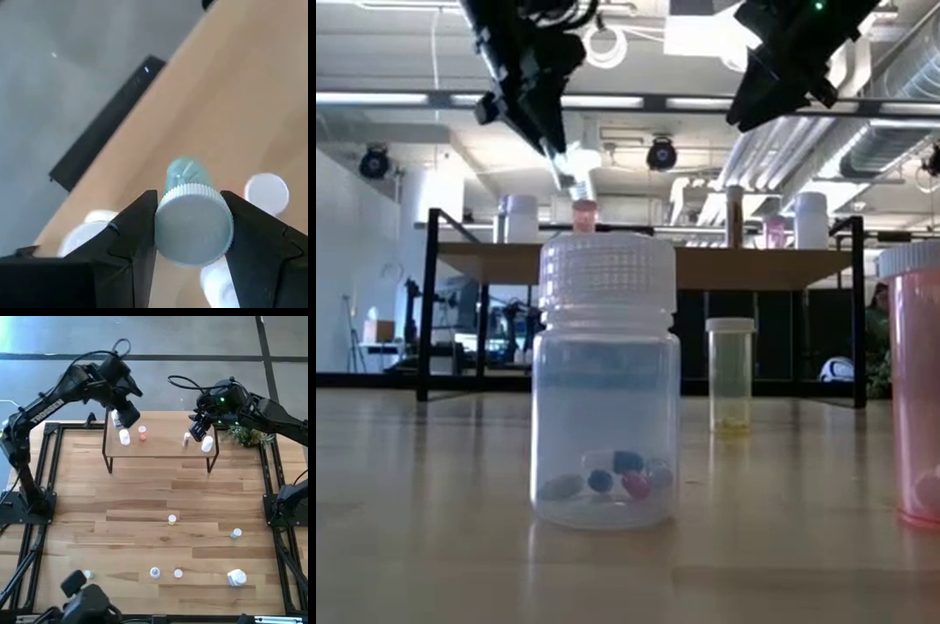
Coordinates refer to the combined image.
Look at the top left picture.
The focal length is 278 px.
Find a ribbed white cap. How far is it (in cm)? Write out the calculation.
Position in the image: (188, 212)
Endpoints: (194, 183), (194, 266)
Size in the image = 266 - 183 = 83 px
True size ≈ 2.7 cm
Depth = focal length × true size / size in the image = 278 × 2.7 / 83 = 9.0 cm
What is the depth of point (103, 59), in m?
1.366
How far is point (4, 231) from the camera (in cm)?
122.0
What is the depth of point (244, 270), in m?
0.080
